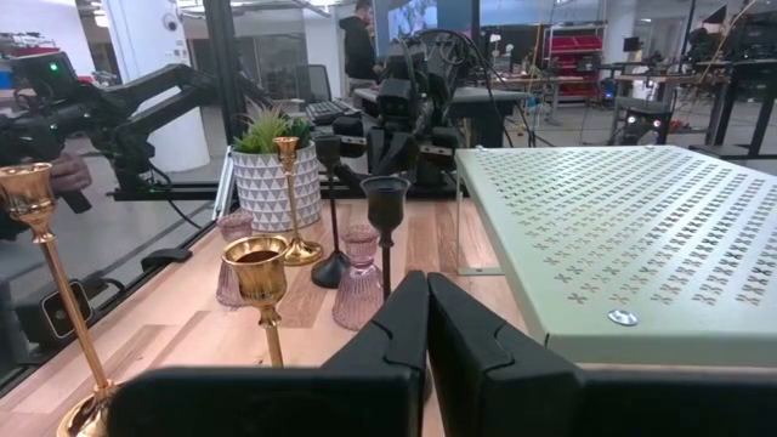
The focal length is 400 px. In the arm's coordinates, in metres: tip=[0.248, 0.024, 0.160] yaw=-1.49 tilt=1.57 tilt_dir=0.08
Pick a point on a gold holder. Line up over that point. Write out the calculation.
Gold holder: pixel (26, 187)
Where the gripper would land: (426, 370)
Error right in the picture ~ -0.213 m
Error up in the picture ~ 0.116 m
Picture right, in the arm's axes = (cos(yaw), sin(yaw)) = (cos(-1.49), sin(-1.49)) = (0.081, -0.997)
Picture up, in the arm's axes = (-sin(yaw), cos(yaw)) = (0.997, 0.081)
Move = error right * picture right + error up * picture up = -0.213 * (0.081, -0.997) + 0.116 * (0.997, 0.081) = (0.098, 0.222) m
Goal = tip + move = (0.248, 0.024) + (0.098, 0.222) = (0.346, 0.246) m
Length of the move = sqrt(0.098**2 + 0.222**2) = 0.243 m
Lined up to begin with (within 0.02 m)? 0.243 >= 0.02, so no
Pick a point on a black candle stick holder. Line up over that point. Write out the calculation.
Black candle stick holder: pixel (384, 188)
Where the gripper would land: (426, 370)
Error right in the picture ~ -0.013 m
Error up in the picture ~ 0.158 m
Picture right, in the arm's axes = (cos(yaw), sin(yaw)) = (cos(-1.49), sin(-1.49)) = (0.081, -0.997)
Picture up, in the arm's axes = (-sin(yaw), cos(yaw)) = (0.997, 0.081)
Move = error right * picture right + error up * picture up = -0.013 * (0.081, -0.997) + 0.158 * (0.997, 0.081) = (0.156, 0.026) m
Goal = tip + move = (0.248, 0.024) + (0.156, 0.026) = (0.404, 0.050) m
Length of the move = sqrt(0.156**2 + 0.026**2) = 0.158 m
Lined up to begin with (within 0.02 m)? 0.158 >= 0.02, so no
